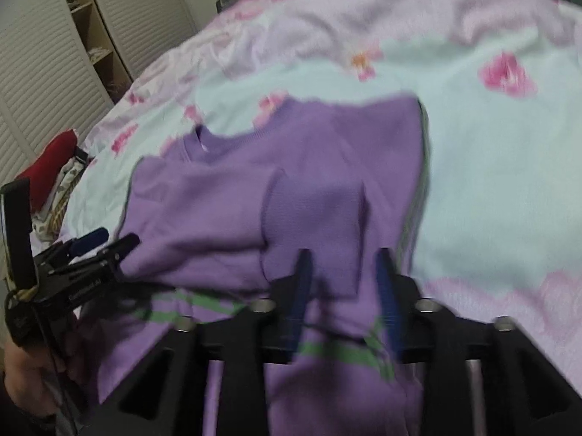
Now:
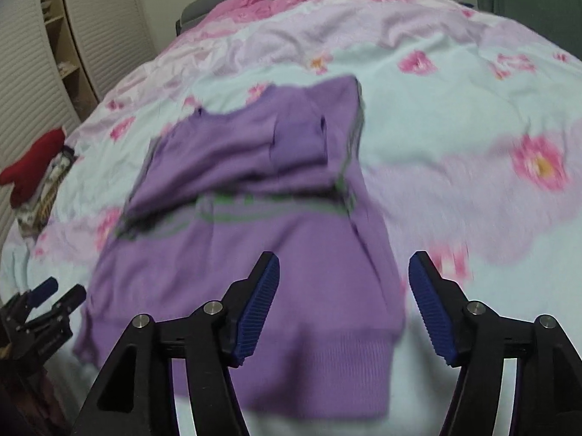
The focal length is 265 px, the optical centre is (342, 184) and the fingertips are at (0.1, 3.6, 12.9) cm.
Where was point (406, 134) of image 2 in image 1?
[495, 221]
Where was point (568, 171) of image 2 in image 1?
out of view
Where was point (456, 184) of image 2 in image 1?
[552, 326]
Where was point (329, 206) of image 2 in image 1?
[357, 355]
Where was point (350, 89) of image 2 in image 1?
[410, 124]
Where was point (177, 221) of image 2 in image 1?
[157, 309]
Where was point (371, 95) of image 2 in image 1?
[442, 128]
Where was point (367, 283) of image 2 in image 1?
out of view
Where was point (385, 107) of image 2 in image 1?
[463, 154]
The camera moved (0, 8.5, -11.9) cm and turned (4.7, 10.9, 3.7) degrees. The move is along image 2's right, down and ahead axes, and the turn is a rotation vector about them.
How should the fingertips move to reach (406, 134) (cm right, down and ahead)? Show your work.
Match in image 1: (495, 221)
Lens distortion: large, but it has little effect on this depth
Without the rotation = (495, 221) rotated by (-4.7, -10.9, -3.7) degrees = (438, 232)
Disparity in y = 232 − 134 = 98 px
Pixels from centre = 232 − 184 = 48 px
Depth = (focal length × move down − pixels from centre × move ahead) / disparity = (265 × 8.5 − 48 × (-11.9)) / 98 = (2252.5 − (-571.2)) / 98 = 2823.7 / 98 = 28.8 cm
Right of the camera ≈ 7.1 cm
Down from the camera ≈ -5.6 cm
From the fingertips = (right, down, depth) − fingertips = (7.1, -5.6, 28.8) − (0.1, 3.6, 12.9) = (7.0, -9.2, 15.9) cm
Between the fingers? no
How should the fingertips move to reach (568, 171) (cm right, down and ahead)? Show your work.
Match in image 1: out of view, so can't triangulate
Depth ≈ 21.0 cm
Right of the camera ≈ 24.6 cm
Down from the camera ≈ -1.5 cm
From the fingertips = (right, down, depth) − fingertips = (24.6, -1.5, 21.0) − (0.1, 3.6, 12.9) = (24.5, -5.1, 8.1) cm
Between the fingers? no
